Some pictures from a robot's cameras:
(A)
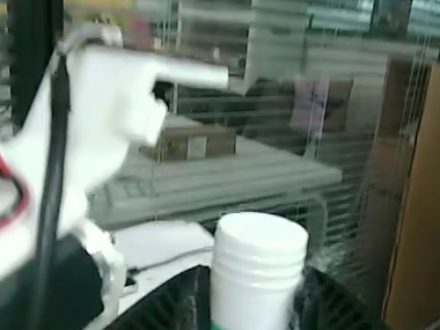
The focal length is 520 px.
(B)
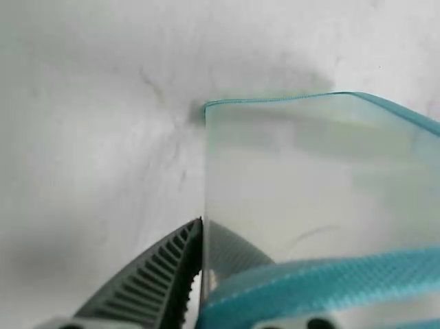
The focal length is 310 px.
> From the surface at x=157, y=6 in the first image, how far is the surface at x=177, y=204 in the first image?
Approximately 11.8 inches.
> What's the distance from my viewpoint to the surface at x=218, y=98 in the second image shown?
I'd say 10.1 inches.
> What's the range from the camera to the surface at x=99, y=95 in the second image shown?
It's about 10.0 inches away.
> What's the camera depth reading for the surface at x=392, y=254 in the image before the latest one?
Approximately 45.2 inches.
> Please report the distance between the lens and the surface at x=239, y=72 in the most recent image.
10.0 inches, roughly.
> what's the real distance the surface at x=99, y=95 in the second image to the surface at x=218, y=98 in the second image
Looks like 3.8 inches.
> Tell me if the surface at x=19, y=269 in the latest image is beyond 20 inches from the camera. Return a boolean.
False
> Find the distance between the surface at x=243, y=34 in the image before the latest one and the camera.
About 32.8 inches.
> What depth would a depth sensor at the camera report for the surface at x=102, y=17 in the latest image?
It's roughly 9.8 inches from the lens.
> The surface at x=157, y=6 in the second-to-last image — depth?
I'd say 28.3 inches.
